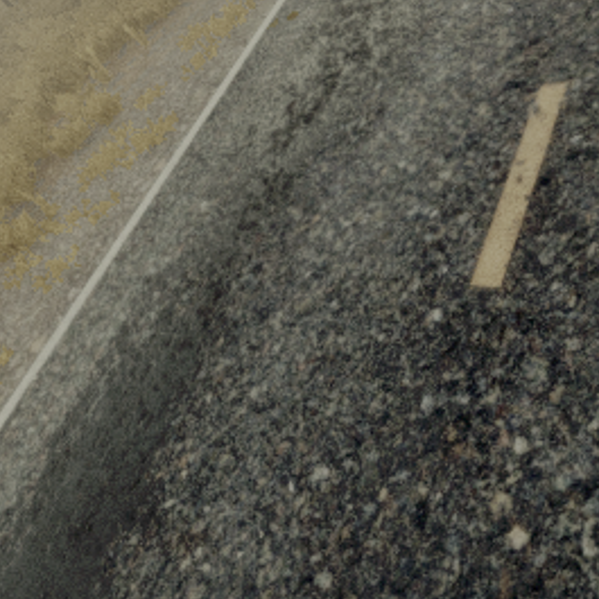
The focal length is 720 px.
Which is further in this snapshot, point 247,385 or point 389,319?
point 247,385

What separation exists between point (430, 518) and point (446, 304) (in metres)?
1.10

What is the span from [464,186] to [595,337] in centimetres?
135

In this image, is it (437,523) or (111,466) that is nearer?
(437,523)

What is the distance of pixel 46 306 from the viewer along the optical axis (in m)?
6.68

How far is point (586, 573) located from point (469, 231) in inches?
73.1

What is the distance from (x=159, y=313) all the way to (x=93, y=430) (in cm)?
89

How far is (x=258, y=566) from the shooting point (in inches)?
140

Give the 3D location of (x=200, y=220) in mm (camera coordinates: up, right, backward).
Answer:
(647, -763, -5694)

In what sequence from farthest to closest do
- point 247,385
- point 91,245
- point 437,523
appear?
point 91,245, point 247,385, point 437,523

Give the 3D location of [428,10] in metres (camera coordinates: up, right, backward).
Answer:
(2.36, 1.05, -5.56)

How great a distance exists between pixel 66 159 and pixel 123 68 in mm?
1646

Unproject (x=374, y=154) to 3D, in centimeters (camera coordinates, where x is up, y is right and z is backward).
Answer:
(101, 52, -486)

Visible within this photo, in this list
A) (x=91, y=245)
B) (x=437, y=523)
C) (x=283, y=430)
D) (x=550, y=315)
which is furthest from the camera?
(x=91, y=245)

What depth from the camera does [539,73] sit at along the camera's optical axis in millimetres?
4379

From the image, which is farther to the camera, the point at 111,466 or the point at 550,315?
the point at 111,466

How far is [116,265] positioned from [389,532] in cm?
364

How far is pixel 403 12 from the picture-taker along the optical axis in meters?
5.77

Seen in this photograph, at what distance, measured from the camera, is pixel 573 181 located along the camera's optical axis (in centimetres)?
375

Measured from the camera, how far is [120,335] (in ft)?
17.6

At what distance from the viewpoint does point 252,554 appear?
3609mm

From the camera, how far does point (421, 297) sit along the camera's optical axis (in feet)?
12.8

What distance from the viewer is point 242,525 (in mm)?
3737
